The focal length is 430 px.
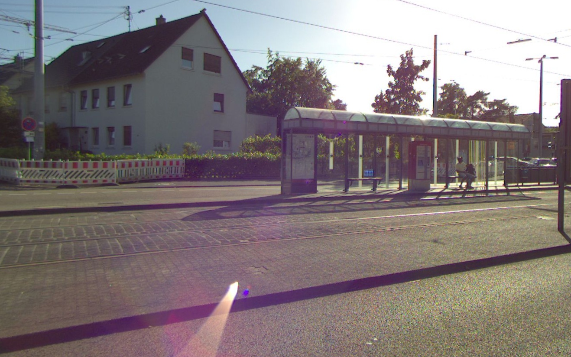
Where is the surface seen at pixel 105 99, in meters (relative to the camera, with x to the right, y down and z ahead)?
(-12.87, -5.51, 31.66)

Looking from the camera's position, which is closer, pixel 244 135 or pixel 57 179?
pixel 57 179

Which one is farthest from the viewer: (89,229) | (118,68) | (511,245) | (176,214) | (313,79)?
(313,79)

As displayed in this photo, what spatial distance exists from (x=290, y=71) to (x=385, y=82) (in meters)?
21.4

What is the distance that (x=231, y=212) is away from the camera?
10615 millimetres

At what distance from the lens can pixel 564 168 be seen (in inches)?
313

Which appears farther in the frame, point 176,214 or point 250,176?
point 250,176

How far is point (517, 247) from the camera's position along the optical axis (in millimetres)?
6482

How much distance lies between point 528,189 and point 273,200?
38.3 ft

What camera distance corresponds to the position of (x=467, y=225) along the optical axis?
320 inches

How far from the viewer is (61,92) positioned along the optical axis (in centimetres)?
3589

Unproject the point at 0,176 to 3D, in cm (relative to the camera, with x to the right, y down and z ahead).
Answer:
(-1270, -10, 2027)

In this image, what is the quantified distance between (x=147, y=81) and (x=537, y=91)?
4097 cm

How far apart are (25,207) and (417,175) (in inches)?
533

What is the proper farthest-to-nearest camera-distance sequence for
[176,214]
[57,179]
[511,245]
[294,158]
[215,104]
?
[215,104] > [57,179] > [294,158] > [176,214] > [511,245]

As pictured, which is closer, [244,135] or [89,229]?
[89,229]

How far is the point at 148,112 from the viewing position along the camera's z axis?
28969 millimetres

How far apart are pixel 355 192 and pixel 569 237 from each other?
7.93 meters

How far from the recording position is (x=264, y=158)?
1019 inches

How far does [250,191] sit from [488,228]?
9.07m

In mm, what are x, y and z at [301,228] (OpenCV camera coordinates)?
(331, 933, 8354)

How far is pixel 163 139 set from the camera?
30029 millimetres

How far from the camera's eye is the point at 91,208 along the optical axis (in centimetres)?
1108
